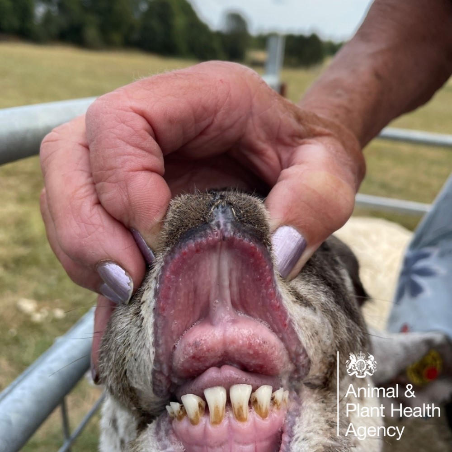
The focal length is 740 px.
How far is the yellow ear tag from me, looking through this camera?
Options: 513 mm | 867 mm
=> 513 mm
